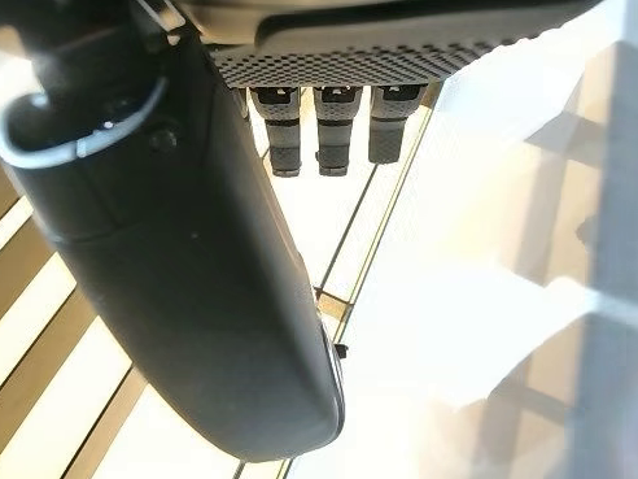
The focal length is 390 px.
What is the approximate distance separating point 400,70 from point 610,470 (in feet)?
0.334

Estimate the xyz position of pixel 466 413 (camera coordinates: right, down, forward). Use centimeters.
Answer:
(6.7, 8.0, 18.7)

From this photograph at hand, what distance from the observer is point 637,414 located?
9.7 cm

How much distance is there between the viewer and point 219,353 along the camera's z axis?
0.069 meters

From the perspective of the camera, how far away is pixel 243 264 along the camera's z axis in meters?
0.061

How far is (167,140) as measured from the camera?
0.160ft

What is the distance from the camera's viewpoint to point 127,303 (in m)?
0.059

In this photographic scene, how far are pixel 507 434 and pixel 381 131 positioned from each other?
0.119 metres

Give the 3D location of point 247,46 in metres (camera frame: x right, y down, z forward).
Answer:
(-0.011, -0.030, 0.060)

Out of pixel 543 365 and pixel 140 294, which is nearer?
pixel 140 294

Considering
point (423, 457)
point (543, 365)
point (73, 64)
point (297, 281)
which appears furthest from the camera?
point (423, 457)

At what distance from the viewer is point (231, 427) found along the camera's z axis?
8.3 centimetres

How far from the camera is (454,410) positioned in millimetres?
202

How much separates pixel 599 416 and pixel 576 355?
0.082ft

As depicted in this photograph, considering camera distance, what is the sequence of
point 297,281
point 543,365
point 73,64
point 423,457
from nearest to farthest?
point 73,64 → point 297,281 → point 543,365 → point 423,457

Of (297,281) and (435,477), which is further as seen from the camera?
(435,477)

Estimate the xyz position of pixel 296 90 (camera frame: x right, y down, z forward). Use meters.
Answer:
(-0.008, -0.050, 0.130)

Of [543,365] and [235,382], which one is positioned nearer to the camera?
[235,382]

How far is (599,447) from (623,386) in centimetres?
1.6

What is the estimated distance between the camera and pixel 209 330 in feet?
0.214

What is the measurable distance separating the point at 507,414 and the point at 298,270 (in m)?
0.118

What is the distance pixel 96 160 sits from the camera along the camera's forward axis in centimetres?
4.7

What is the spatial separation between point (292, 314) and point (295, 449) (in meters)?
0.043
